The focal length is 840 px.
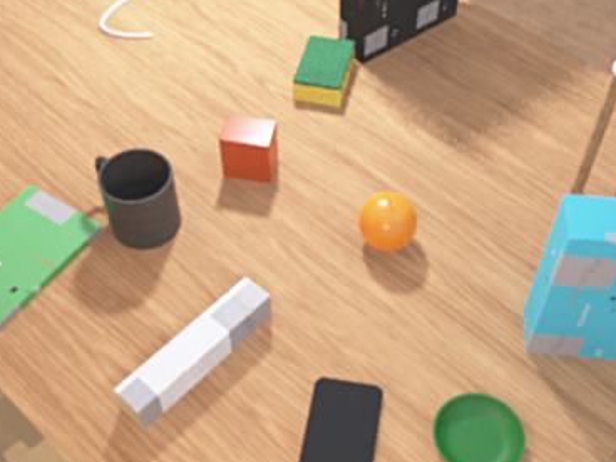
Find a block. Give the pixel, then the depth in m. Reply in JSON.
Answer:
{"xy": [248, 149], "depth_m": 1.070}

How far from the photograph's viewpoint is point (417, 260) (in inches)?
40.69

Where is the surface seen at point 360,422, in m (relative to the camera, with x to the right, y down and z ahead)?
(0.056, 0.202, 0.889)

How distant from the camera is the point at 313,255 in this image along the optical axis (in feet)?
3.409

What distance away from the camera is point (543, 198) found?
109.6 centimetres

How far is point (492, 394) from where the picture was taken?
3.012 feet

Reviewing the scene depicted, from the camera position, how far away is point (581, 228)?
79.5 cm

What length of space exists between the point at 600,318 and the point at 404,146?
385 mm

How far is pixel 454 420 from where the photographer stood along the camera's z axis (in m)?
0.894

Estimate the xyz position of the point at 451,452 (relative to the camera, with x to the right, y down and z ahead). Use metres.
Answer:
(0.149, 0.230, 0.870)

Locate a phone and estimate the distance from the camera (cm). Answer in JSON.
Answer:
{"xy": [337, 452], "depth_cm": 86.8}

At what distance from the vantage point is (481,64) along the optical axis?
4.147ft

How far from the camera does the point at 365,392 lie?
35.88 inches
